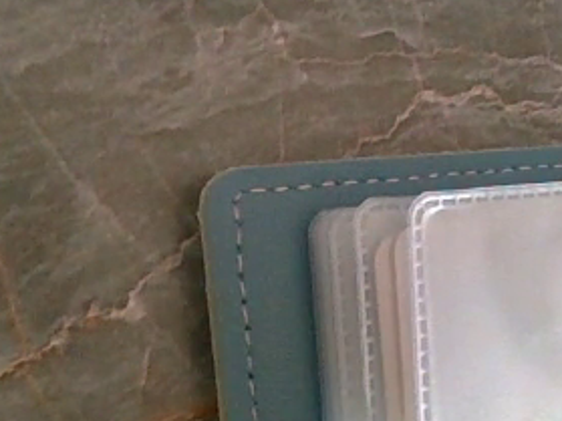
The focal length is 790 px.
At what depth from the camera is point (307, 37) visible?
0.10 metres

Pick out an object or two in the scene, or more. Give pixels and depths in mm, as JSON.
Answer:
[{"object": "teal wallet", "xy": [252, 385], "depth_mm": 92}]

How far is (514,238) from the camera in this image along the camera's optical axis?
0.316ft

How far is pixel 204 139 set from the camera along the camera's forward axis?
9.7 cm

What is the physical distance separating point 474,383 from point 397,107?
0.125 ft

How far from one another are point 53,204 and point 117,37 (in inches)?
0.83

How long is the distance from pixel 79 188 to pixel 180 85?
0.02 metres

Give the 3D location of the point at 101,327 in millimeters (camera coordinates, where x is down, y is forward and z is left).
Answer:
(14, 91, 21)

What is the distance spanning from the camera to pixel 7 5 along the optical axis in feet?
0.29

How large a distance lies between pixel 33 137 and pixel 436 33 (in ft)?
0.18

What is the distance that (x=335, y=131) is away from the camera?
0.342ft

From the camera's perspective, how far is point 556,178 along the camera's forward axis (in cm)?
10.9

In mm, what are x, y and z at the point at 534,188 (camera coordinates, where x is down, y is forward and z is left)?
(-3, 99, -32)

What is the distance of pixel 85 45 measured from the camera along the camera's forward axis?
9.3 centimetres

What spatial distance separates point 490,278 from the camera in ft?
0.31
